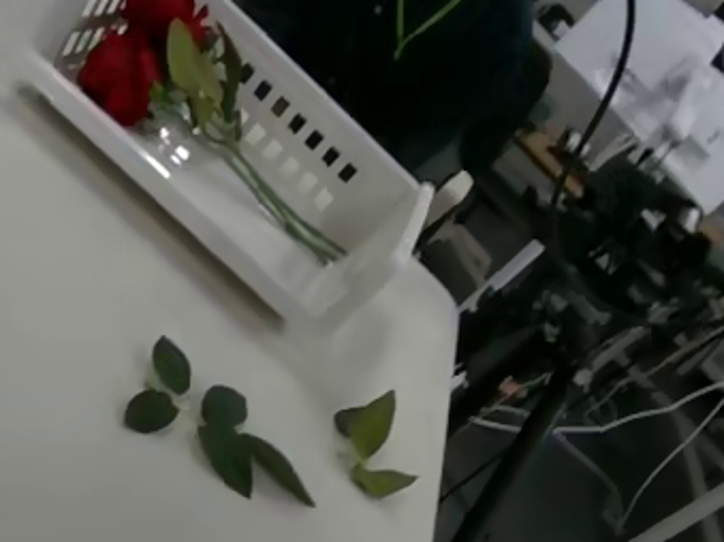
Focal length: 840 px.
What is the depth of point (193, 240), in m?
0.74
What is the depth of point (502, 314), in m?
1.18
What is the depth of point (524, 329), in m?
1.17
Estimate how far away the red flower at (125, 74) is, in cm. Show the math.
Real size ≈ 6.1 cm
Endpoints: (97, 45), (148, 97)
Size in the image = √((148 - 97)² + (97 - 45)²) = 73 px
Depth = focal length · real size / size in the image = 840 · 6.1 / 73 = 70.2 cm
